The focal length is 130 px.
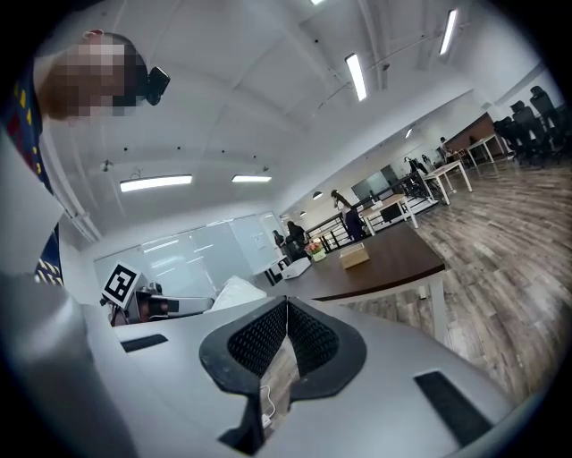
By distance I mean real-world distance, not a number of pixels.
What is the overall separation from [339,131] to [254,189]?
10.552 feet

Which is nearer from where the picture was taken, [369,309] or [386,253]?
[386,253]

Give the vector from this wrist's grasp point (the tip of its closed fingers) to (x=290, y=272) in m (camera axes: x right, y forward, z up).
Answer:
(0.040, 1.074, -0.326)

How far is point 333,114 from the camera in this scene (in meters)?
3.00

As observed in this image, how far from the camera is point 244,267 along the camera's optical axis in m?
3.29

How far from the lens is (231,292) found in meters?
0.19

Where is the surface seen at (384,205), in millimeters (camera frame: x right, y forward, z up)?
(1941, 2320, 498)

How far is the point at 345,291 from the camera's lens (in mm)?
527

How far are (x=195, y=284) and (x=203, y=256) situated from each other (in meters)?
0.66

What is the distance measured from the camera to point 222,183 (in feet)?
11.83

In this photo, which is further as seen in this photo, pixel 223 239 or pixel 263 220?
pixel 263 220

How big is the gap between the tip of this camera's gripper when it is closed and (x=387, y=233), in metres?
1.12

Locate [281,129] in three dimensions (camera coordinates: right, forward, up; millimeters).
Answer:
(-136, 3030, 2633)

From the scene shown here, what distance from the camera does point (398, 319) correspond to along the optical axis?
0.83 metres

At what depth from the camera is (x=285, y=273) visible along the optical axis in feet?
4.00

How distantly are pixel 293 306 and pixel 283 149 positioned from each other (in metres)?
4.53

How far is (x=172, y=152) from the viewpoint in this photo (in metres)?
2.00

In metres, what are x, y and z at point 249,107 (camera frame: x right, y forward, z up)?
(-0.759, 2.124, 2.487)

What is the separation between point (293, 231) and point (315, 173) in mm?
2161

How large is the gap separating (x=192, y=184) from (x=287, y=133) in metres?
2.90

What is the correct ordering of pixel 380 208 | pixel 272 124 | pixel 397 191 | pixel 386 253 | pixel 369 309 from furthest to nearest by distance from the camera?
pixel 397 191
pixel 272 124
pixel 380 208
pixel 369 309
pixel 386 253

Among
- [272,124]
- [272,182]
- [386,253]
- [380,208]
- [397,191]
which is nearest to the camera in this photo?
[386,253]

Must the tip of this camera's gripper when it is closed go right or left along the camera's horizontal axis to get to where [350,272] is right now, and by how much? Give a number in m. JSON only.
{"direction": "right", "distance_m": 0.356}

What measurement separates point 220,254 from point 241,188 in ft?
7.24

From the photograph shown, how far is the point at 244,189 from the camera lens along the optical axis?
164.21 inches

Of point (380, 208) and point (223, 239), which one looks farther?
point (223, 239)

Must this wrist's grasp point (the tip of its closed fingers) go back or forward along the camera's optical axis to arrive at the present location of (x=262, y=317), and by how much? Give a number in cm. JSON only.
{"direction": "back", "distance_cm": 2.8}
